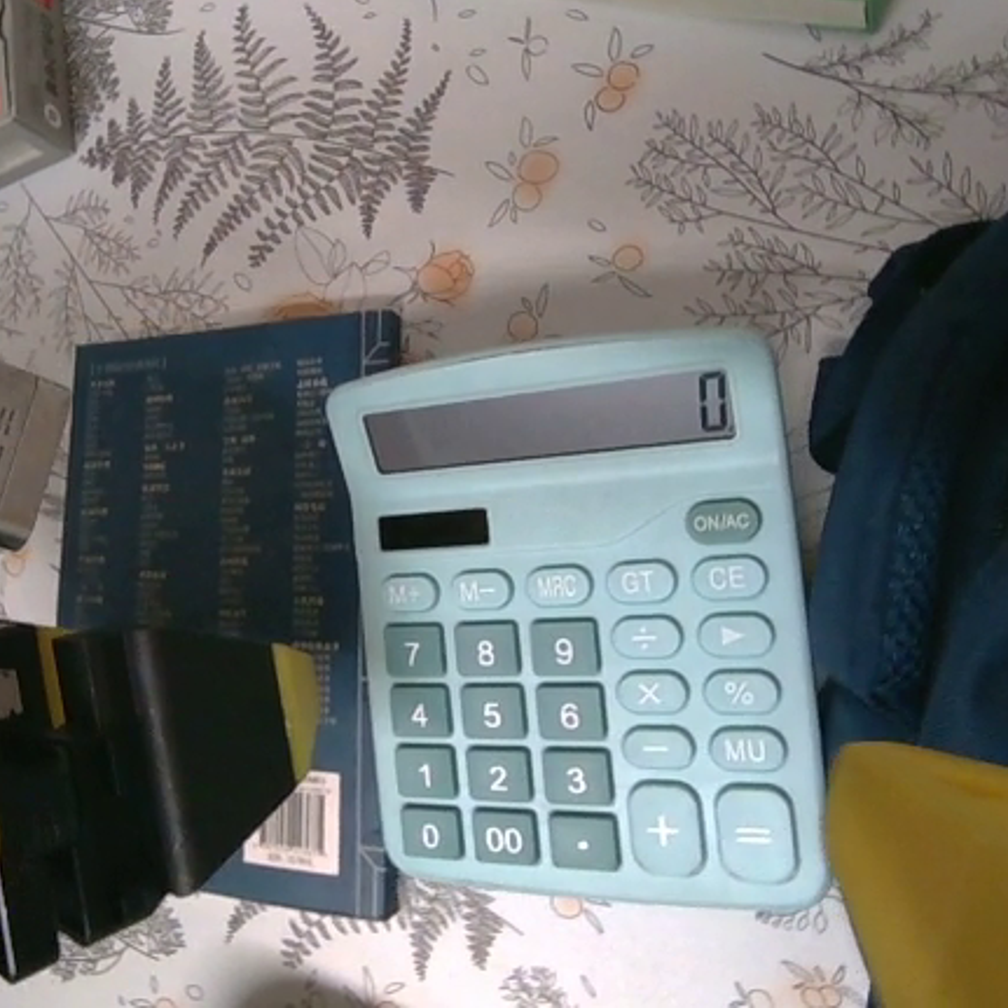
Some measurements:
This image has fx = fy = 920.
If I poke the left side of the dark blue book, as seen in the image, does it move closer to the pale blue calculator? -> yes
Which way, left or right, is the correct direction to pan the camera to centre the dark blue book? -> left
